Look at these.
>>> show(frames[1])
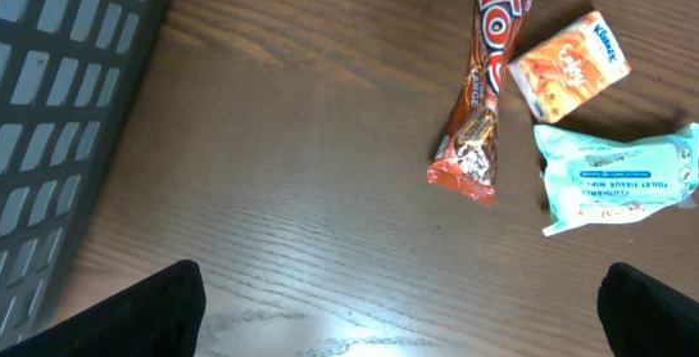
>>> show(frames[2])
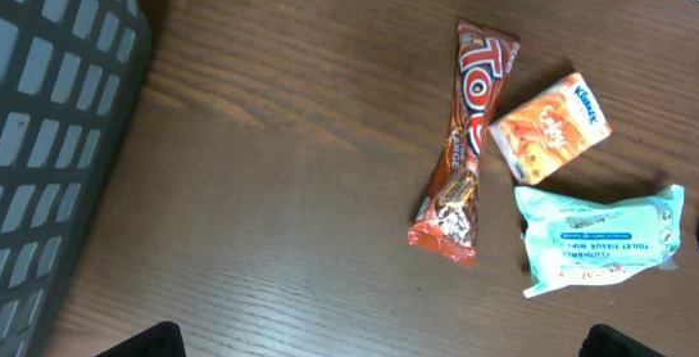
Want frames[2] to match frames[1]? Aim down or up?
Down

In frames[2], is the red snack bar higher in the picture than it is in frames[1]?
No

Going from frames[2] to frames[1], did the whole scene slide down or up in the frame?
Up

